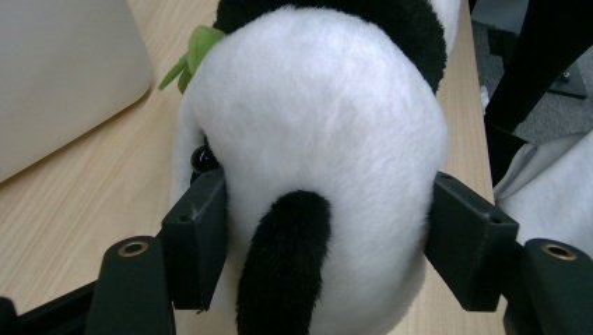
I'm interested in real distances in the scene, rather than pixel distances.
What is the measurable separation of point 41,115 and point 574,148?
42.1 centimetres

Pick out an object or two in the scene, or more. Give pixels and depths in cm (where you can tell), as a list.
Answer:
- plush (315,126): 7.1 cm
- green felt leaf (192,53)

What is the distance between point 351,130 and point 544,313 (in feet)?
0.156

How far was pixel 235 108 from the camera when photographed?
0.078m

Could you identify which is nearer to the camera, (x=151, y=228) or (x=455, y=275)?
(x=455, y=275)

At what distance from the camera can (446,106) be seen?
0.256 metres

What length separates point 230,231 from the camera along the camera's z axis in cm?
8.5

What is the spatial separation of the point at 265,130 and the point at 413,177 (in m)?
0.038

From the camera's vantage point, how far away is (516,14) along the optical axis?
122.0 cm

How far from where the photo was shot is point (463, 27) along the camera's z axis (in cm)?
30.7

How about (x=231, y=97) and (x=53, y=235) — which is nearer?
(x=231, y=97)

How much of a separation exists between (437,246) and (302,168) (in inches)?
1.58

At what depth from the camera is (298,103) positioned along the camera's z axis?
0.238ft

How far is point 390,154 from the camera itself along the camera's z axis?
72 mm

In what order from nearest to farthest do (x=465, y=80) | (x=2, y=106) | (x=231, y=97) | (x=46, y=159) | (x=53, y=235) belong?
(x=231, y=97)
(x=2, y=106)
(x=53, y=235)
(x=46, y=159)
(x=465, y=80)

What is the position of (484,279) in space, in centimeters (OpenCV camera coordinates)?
(4.0, 2.4, 6.4)

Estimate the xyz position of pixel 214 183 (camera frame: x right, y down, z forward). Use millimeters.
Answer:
(-21, 4, 79)

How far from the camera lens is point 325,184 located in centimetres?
7.0
